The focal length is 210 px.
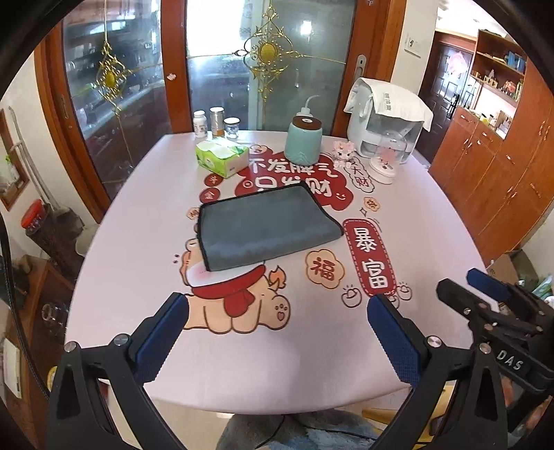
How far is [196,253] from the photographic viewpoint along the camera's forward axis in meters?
0.417

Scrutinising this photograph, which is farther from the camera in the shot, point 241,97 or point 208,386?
point 241,97

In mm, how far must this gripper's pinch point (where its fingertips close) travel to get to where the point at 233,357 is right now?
245

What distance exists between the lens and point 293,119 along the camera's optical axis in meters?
0.562

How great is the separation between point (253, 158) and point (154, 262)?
0.438m

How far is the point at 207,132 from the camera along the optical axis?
0.743 m

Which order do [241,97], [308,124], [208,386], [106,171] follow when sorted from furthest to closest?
[106,171], [241,97], [308,124], [208,386]

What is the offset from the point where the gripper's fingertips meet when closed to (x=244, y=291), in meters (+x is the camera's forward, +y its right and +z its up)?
(0.246, -0.056, -0.068)

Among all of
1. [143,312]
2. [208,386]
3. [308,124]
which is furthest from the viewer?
[308,124]

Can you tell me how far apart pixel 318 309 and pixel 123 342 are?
1.129 feet

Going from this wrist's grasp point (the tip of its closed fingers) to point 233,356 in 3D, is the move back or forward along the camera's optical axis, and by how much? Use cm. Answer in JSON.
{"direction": "forward", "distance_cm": 17.1}

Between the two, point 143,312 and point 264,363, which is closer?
point 264,363

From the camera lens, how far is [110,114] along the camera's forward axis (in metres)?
0.668

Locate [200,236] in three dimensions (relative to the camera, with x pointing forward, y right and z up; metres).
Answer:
(0.427, -0.156, -0.004)

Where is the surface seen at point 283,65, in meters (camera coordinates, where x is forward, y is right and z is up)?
(0.606, 0.030, 0.624)

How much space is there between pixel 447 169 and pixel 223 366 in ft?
8.339

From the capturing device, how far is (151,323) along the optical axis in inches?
3.06

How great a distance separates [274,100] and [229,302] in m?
0.759

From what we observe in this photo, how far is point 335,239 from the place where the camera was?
0.453 metres

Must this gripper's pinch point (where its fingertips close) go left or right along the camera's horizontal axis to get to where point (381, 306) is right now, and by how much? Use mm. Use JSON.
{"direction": "right", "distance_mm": 55}

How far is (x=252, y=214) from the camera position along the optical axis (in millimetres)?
483

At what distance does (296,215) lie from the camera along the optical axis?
488 millimetres

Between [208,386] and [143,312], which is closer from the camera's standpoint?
[208,386]

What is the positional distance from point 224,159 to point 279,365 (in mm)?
490

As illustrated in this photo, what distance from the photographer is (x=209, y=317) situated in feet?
1.109

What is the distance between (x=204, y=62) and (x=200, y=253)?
0.701 m

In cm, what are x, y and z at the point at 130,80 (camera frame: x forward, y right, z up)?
(56.4, -62.0, 66.1)
